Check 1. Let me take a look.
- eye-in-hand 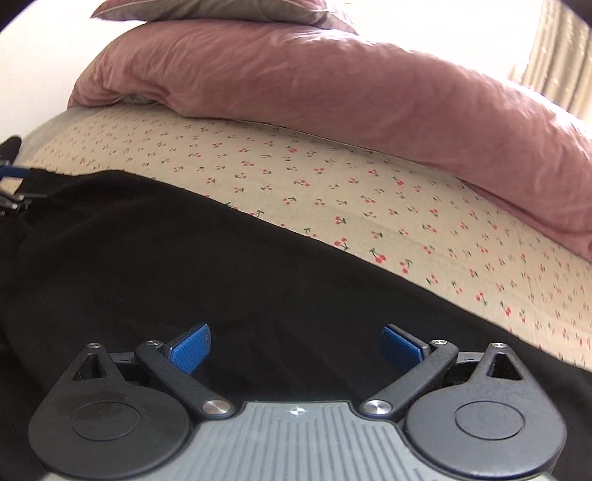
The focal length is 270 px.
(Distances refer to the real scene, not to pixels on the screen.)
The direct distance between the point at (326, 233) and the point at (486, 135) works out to 12 inches.
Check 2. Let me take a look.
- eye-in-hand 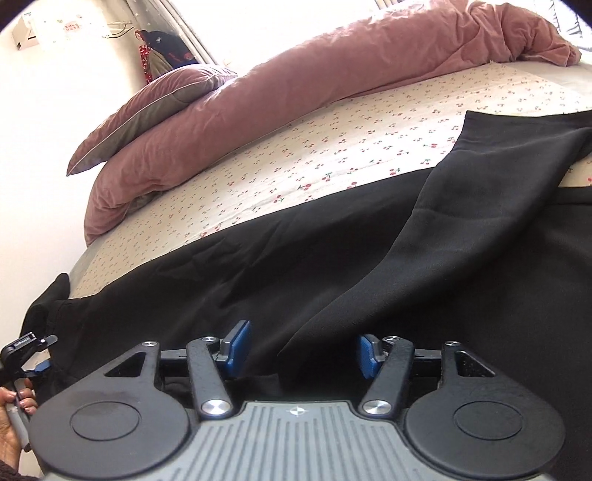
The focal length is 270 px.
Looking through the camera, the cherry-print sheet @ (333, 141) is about 16 inches away.
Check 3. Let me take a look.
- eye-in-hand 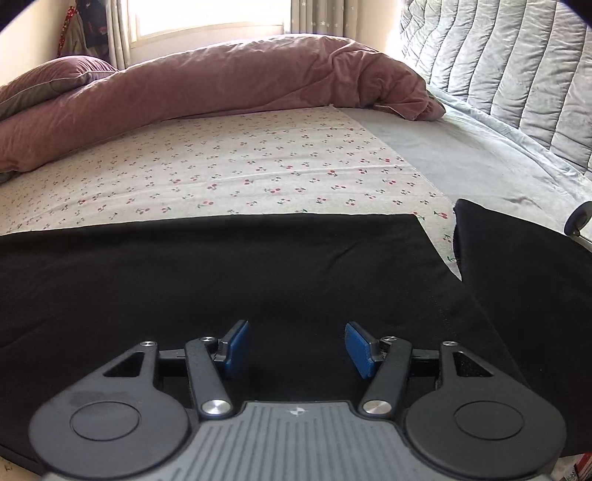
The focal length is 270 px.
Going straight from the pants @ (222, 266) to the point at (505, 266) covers 9 inches.
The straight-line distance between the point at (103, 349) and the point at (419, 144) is 22 inches.
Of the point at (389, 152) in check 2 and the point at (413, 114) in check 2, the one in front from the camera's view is the point at (389, 152) in check 2.
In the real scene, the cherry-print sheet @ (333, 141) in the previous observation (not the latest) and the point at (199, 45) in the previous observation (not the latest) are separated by 93 inches, point to point.
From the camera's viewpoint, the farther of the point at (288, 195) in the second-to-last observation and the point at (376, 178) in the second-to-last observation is the point at (288, 195) in the second-to-last observation.
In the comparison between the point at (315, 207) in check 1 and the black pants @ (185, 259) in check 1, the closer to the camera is the black pants @ (185, 259) in check 1.
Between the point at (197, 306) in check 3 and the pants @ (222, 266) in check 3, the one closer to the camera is the point at (197, 306) in check 3.
